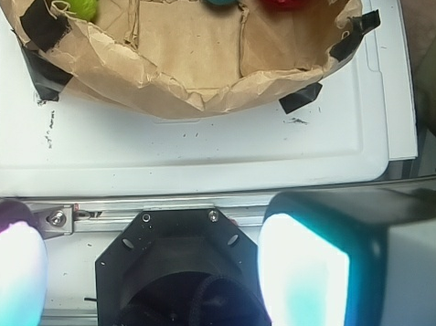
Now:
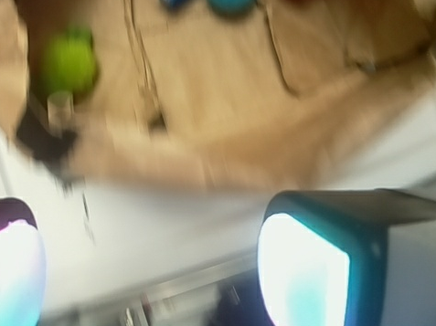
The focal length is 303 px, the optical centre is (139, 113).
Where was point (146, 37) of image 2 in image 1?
[143, 4]
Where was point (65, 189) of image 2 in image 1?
[40, 103]
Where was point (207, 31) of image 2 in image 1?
[193, 14]
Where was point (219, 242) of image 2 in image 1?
[150, 182]
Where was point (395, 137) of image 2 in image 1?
[316, 143]
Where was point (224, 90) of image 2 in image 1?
[191, 64]
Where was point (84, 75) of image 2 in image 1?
[85, 11]
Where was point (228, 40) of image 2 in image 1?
[207, 26]
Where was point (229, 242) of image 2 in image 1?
[158, 184]
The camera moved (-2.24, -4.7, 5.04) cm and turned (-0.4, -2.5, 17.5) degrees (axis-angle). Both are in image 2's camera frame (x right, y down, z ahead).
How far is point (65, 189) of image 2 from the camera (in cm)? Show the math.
Same point in image 1: (40, 103)
Lens distortion: small
Without the rotation = (40, 103) rotated by (0.4, 2.5, -17.5) degrees = (55, 129)
Shift in y = 129 - 189 = -60 px
Pixels from centre = 129 - 113 = 16 px
Depth = (focal length * move down - pixels from centre * move ahead) / shift = (303 * (-4.7) - 16 * 5.04) / (-60) = (-1424.1 - 80.64) / (-60) = -1504.74 / (-60) = 25.1 cm
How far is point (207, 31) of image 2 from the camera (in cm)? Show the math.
Same point in image 1: (193, 14)
Lens distortion: small
Without the rotation = (193, 14) rotated by (0.4, 2.5, -17.5) degrees = (174, -3)
Shift in y = -3 - 31 = -34 px
Pixels from centre = -3 - 113 = -116 px
Depth = (focal length * move down - pixels from centre * move ahead) / shift = (303 * (-4.7) - (-116) * 5.04) / (-34) = (-1424.1 - (-584.64)) / (-34) = -839.46 / (-34) = 24.7 cm
